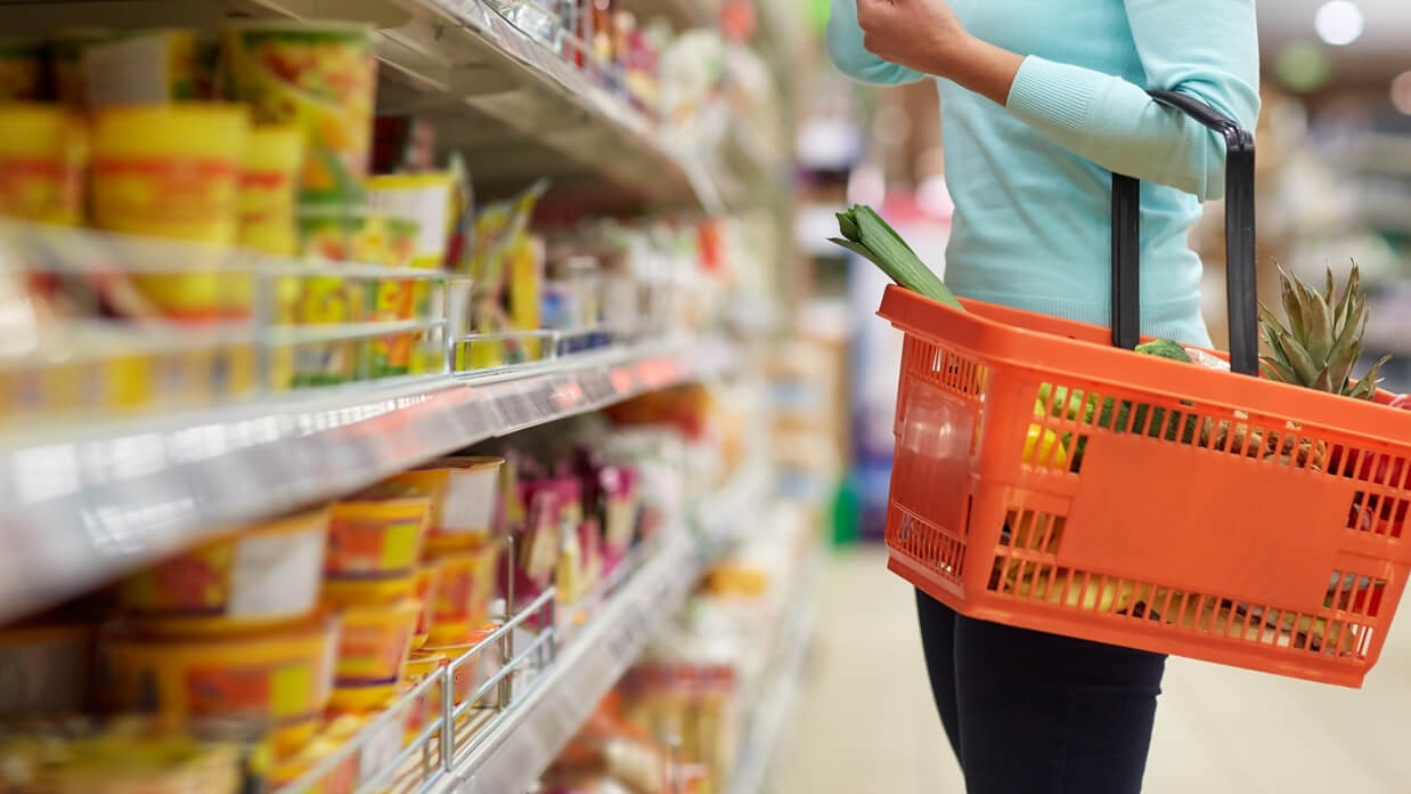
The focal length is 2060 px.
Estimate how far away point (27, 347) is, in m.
1.240
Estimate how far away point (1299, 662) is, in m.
1.802
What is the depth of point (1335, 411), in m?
1.744
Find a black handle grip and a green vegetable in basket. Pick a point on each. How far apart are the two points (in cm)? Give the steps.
Black handle grip: pixel (1233, 237), depth ≈ 182.1 cm
Green vegetable in basket: pixel (889, 253), depth ≈ 187.5 cm
Difference in the image plane ≈ 30.0 cm
Depth difference = 187.5 - 182.1 = 5.4 cm
Total distance = sqrt(difference in the image plane^2 + depth difference^2) = sqrt(30.0^2 + 5.4^2) = 30.5 cm
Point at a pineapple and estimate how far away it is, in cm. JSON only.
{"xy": [1318, 337], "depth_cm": 184.3}
